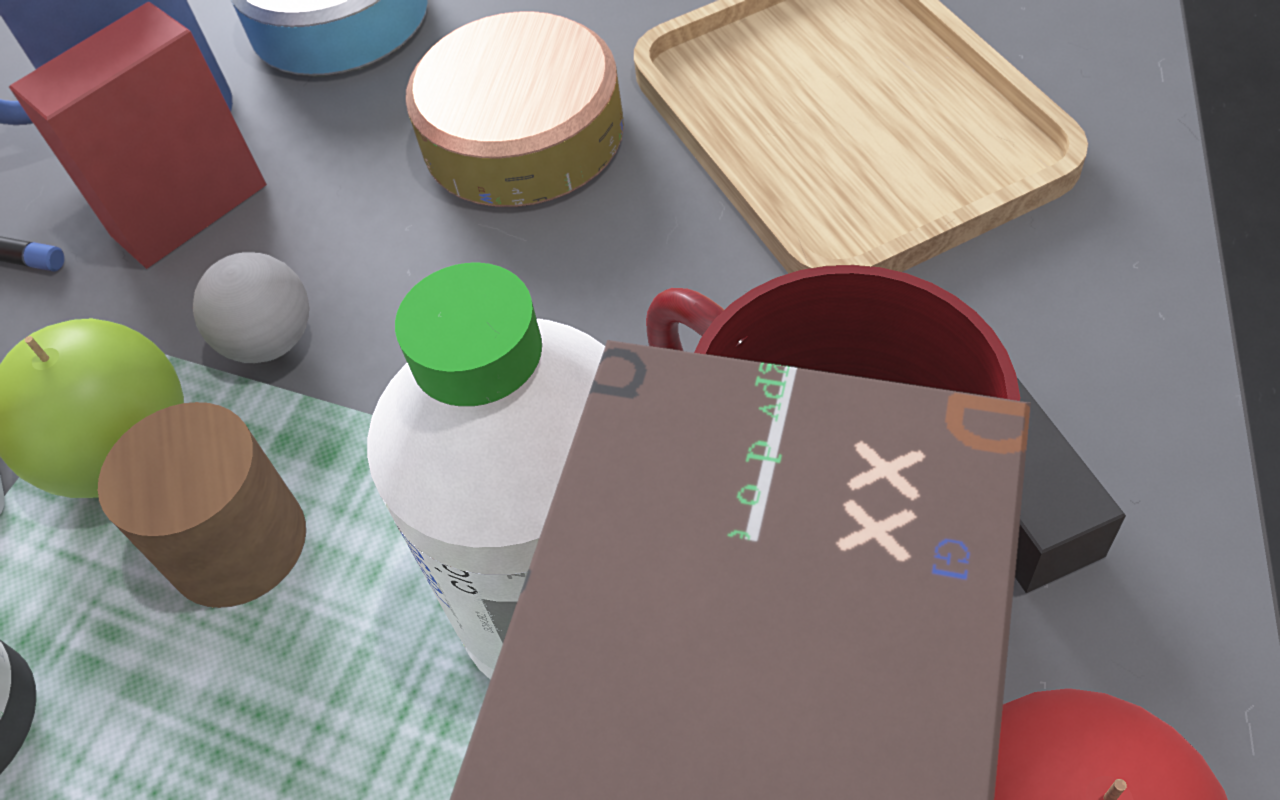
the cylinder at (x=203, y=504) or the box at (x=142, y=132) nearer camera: cylinder
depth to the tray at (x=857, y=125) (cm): 47.4
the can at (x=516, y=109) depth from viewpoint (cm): 45.1
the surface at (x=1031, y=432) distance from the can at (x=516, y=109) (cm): 22.8
